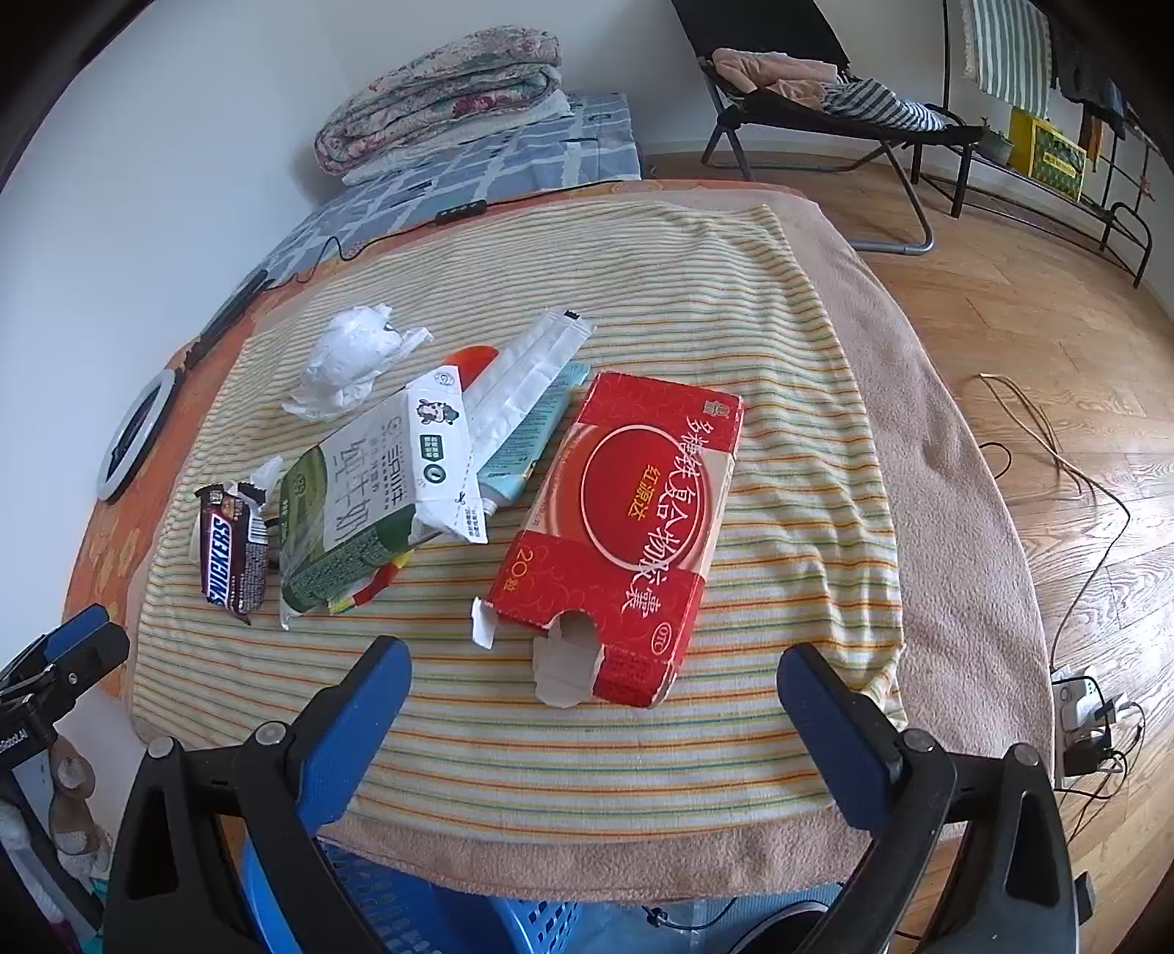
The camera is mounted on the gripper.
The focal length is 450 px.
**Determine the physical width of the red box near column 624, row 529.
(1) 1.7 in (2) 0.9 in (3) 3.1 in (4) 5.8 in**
3

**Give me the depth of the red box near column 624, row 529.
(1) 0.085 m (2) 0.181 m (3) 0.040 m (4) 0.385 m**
2

